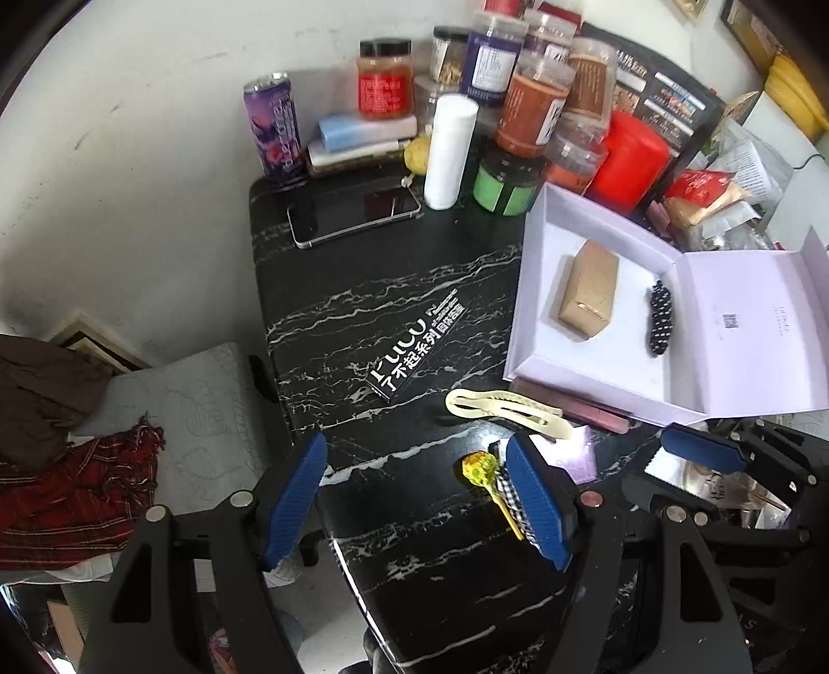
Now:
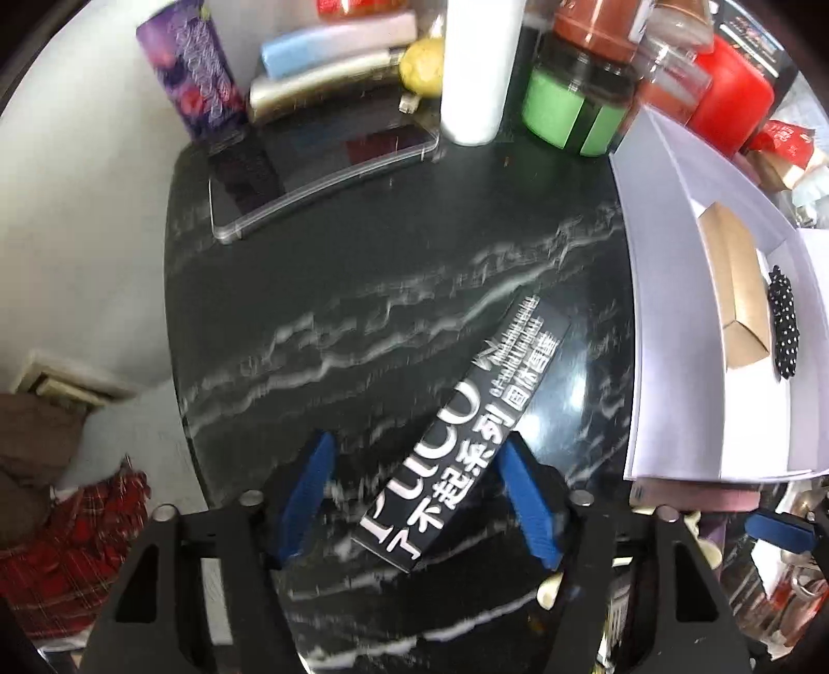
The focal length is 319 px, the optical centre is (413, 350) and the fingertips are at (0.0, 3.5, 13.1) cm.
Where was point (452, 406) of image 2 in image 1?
[413, 329]
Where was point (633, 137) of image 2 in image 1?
[537, 202]
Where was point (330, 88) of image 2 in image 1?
[361, 161]
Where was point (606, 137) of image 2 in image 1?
[522, 203]
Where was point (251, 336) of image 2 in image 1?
[317, 296]
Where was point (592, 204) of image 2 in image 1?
[504, 244]
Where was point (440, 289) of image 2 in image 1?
[411, 283]
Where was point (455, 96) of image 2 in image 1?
[432, 182]
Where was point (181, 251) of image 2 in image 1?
[270, 248]
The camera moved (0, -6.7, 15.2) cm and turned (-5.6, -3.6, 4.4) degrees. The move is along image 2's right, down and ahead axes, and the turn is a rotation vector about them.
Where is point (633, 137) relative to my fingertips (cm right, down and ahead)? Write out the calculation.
In image 1: (537, 202)
Lens distortion: too large to triangulate
Depth by eye ≈ 13.6 cm
Right of the camera ≈ 14.5 cm
Down from the camera ≈ -14.1 cm
From the fingertips = (right, down, depth) − fingertips = (14.5, -14.1, 13.6) − (0.0, 3.5, 13.1) = (14.5, -17.6, 0.5) cm
If I closed now, would that point be between the fingertips? no
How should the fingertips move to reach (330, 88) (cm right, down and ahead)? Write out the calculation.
In image 1: (361, 161)
Lens distortion: too large to triangulate
Depth by eye ≈ 17.8 cm
Right of the camera ≈ -6.4 cm
Down from the camera ≈ -20.2 cm
From the fingertips = (right, down, depth) − fingertips = (-6.4, -20.2, 17.8) − (0.0, 3.5, 13.1) = (-6.4, -23.7, 4.7) cm
If I closed now, would that point be between the fingertips? no
